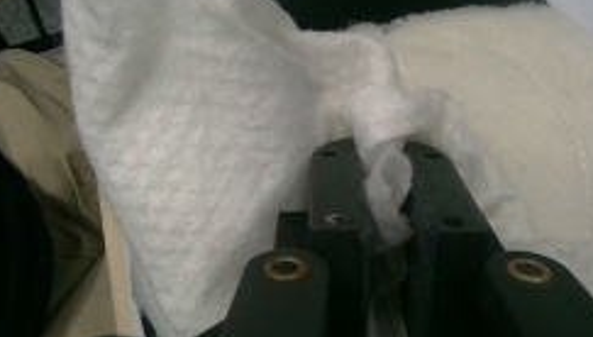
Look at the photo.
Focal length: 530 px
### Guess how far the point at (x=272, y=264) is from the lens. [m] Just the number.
0.072

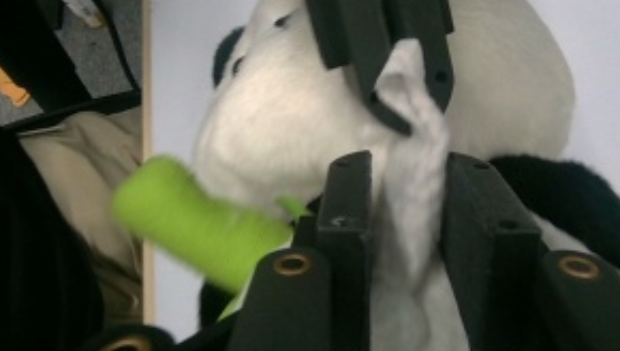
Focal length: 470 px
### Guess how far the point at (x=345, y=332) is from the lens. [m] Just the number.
0.071

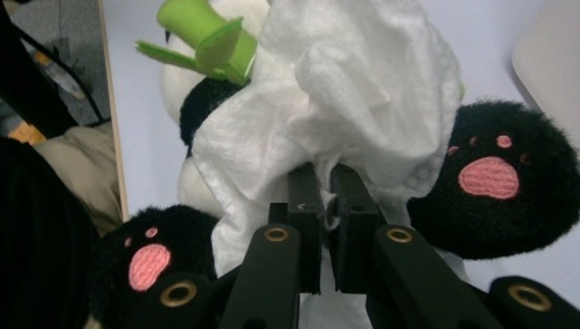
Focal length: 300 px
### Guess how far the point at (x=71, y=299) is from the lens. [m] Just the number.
0.277

